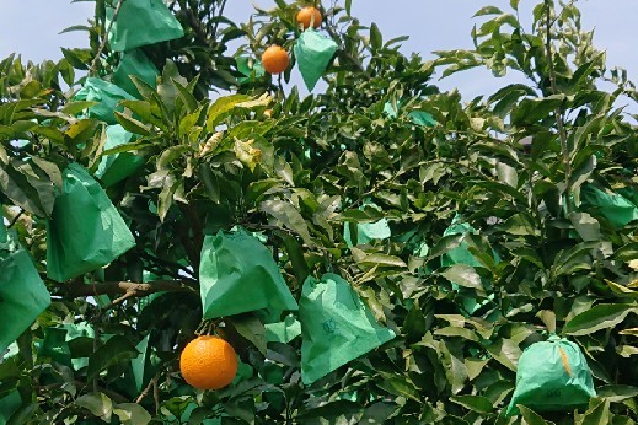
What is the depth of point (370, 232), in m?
2.209
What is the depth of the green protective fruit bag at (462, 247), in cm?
215.7
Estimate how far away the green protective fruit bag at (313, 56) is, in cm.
270.1
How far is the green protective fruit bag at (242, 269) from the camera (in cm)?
150.5
